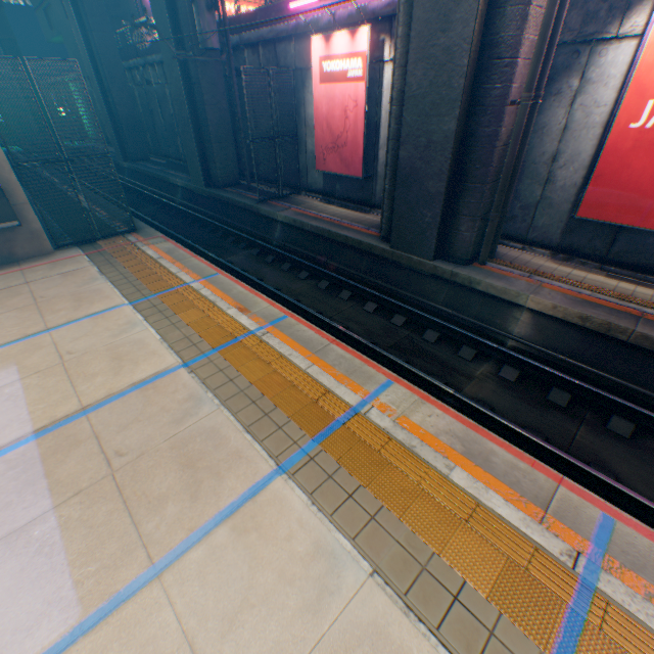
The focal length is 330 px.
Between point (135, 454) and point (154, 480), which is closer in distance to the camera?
point (154, 480)

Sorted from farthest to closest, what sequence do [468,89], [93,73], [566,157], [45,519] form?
[93,73]
[566,157]
[468,89]
[45,519]

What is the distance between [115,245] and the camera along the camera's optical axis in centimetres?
1087

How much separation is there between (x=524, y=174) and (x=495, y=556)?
9.66 m

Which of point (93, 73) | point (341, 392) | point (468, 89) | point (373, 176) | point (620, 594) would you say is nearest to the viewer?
point (620, 594)

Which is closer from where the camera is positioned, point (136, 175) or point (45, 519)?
point (45, 519)

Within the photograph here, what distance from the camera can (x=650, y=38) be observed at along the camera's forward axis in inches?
247

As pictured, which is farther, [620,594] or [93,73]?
[93,73]

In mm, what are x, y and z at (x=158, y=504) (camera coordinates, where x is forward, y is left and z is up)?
(3850, 1979, -2087)

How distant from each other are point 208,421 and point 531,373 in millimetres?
6665

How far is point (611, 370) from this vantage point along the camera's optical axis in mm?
7000

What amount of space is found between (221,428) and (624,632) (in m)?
4.70

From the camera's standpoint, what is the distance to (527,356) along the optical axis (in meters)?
8.05

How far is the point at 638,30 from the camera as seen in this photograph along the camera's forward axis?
6.75 m

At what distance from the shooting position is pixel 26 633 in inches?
115

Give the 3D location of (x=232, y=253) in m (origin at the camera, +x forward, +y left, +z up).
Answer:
(13.34, 3.86, 2.98)

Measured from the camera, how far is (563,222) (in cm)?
901

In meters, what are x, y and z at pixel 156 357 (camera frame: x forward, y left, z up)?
(6.06, 3.15, -0.56)

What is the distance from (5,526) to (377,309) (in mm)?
8339

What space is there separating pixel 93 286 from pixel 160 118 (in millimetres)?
22237

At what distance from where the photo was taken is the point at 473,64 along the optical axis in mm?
7039

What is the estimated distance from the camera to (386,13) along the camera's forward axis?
993cm

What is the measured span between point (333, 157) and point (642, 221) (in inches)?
391
